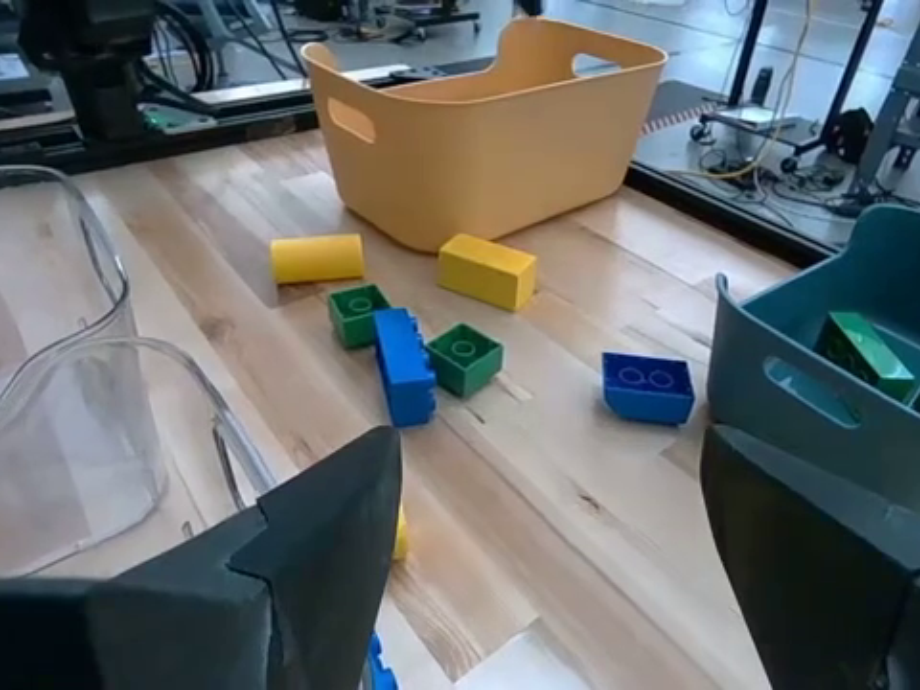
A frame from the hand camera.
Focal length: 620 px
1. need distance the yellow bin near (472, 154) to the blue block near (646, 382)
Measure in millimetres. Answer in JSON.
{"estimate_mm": 192}
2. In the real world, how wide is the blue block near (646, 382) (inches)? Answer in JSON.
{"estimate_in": 1.8}
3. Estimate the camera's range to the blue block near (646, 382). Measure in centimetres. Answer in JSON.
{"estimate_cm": 33.4}
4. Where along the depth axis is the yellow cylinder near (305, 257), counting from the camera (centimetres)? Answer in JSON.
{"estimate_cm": 41.1}
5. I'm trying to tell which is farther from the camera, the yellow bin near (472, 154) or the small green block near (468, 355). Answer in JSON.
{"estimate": "yellow bin"}
